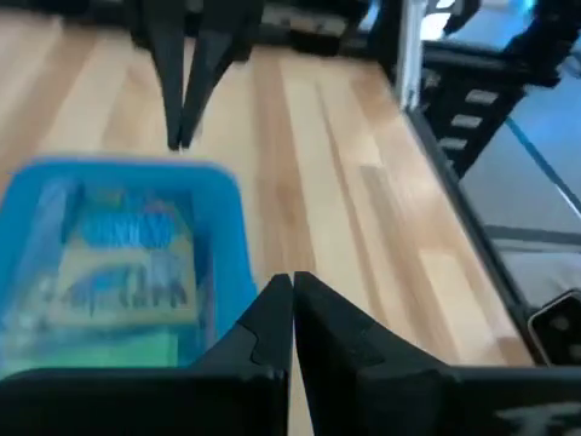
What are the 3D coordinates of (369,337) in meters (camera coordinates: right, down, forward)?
(0.014, 0.021, 0.069)

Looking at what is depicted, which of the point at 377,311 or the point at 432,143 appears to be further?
the point at 432,143

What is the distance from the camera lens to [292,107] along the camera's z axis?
1.395ft

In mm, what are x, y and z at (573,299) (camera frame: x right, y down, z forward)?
(174, 51, 257)

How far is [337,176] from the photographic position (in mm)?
360

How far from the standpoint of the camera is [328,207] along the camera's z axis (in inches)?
12.93

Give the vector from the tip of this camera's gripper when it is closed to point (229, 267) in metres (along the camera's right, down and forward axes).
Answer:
(-0.038, 0.010, 0.128)

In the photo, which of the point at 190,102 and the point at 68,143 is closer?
the point at 190,102

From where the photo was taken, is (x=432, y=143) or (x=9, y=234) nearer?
(x=9, y=234)

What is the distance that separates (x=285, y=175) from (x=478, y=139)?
0.45 metres

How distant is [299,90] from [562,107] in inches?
113.21

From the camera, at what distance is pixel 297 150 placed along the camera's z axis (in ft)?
1.23

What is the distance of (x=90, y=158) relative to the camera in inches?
12.03

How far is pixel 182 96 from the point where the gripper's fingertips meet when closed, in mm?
124

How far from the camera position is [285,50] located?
52.0 centimetres

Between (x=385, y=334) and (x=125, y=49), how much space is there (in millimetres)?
470

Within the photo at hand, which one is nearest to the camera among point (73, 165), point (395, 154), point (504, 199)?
point (73, 165)

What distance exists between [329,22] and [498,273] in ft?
0.75

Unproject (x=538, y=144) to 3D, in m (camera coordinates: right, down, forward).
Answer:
(1.347, -0.401, 2.262)

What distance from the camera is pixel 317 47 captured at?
1.745 ft

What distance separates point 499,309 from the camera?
297mm

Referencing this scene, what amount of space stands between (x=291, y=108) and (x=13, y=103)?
0.27 m

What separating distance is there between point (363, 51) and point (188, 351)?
0.48 m

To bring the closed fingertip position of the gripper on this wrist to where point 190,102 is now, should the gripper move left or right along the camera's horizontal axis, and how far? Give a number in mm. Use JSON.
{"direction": "left", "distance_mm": 48}

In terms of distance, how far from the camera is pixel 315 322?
0.08 metres

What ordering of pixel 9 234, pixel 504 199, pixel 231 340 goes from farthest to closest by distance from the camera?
pixel 504 199, pixel 9 234, pixel 231 340

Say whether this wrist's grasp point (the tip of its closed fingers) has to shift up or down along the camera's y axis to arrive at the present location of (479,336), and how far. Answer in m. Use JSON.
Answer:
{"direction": "down", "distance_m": 0.060}
